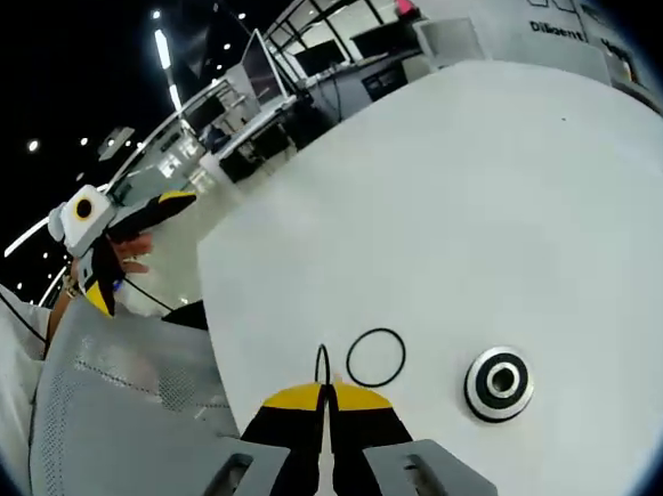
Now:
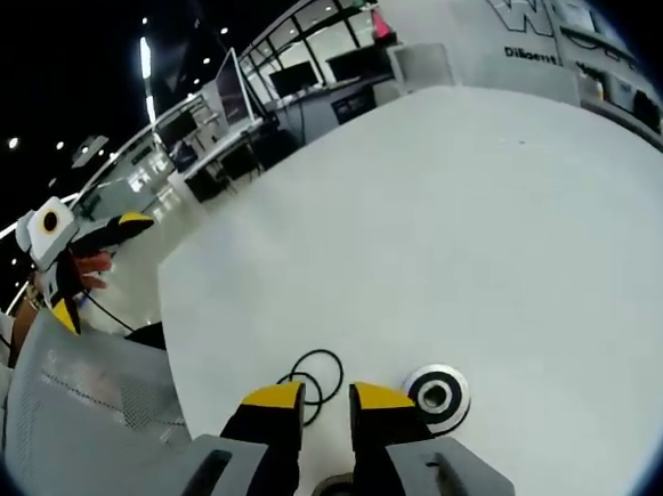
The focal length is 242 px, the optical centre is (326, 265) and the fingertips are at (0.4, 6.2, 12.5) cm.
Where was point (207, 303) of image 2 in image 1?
[251, 282]
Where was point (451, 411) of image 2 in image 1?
[518, 396]
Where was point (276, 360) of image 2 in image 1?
[330, 339]
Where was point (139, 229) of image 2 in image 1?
[180, 207]
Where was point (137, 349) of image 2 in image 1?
[177, 330]
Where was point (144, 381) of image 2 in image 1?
[184, 363]
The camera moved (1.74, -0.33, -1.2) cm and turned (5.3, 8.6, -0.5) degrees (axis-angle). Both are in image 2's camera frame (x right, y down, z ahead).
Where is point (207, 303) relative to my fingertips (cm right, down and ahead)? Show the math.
Same point in image 1: (251, 282)
Lens distortion: small
With the camera's turn undone = (251, 282) rotated by (-5.3, -8.6, 0.5) degrees = (208, 306)
Disparity in y = 306 - 303 = 3 px, too small to triangulate
Estimated depth: about 27.7 cm
Right of the camera: about -15.2 cm
Down from the camera: about 4.9 cm
Offset = (right, down, depth) - fingertips = (-15.2, 4.9, 27.7) - (0.4, 6.2, 12.5) = (-15.6, -1.3, 15.2) cm
Would closing now pinch that exact spot? no
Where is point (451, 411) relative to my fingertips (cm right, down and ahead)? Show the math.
Same point in image 1: (518, 396)
Lens distortion: too large to triangulate
Estimated depth: about 10.0 cm
Right of the camera: about 6.7 cm
Down from the camera: about 7.9 cm
Offset = (right, down, depth) - fingertips = (6.7, 7.9, 10.0) - (0.4, 6.2, 12.5) = (6.3, 1.7, -2.5) cm
Would closing now pinch that exact spot? no
